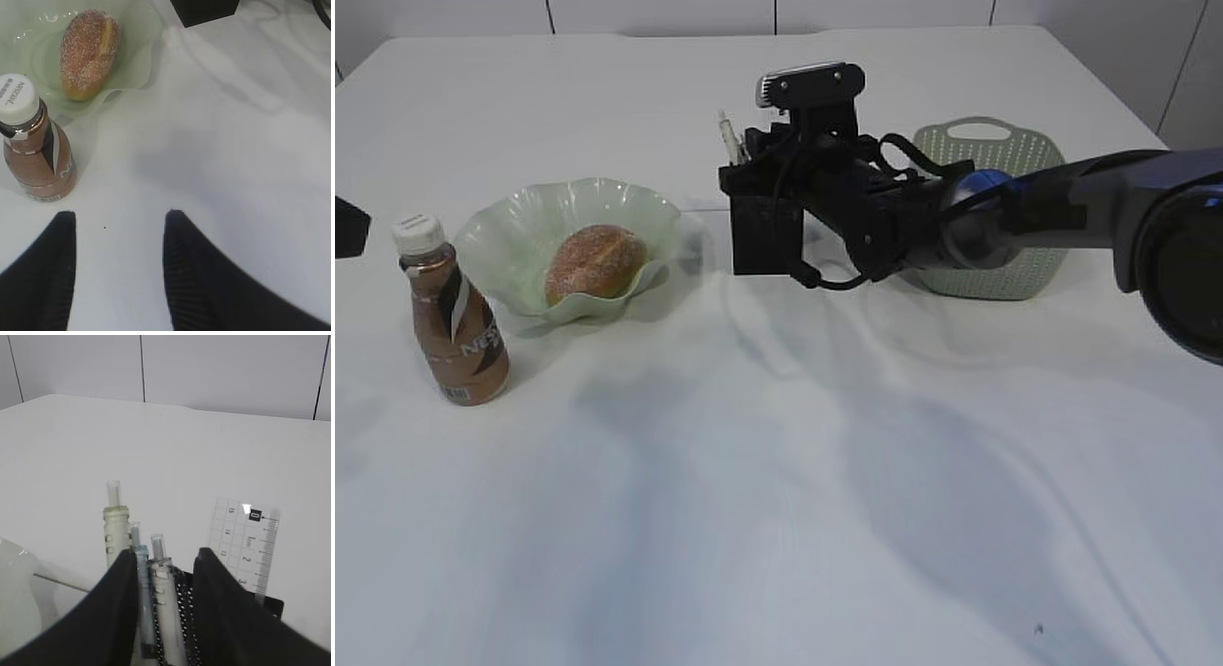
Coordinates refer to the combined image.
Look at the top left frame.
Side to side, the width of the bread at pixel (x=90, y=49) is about 2.3 in.
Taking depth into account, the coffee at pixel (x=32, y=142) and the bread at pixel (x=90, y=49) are 6.1 in apart.
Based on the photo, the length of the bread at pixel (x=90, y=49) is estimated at 4.0 in.
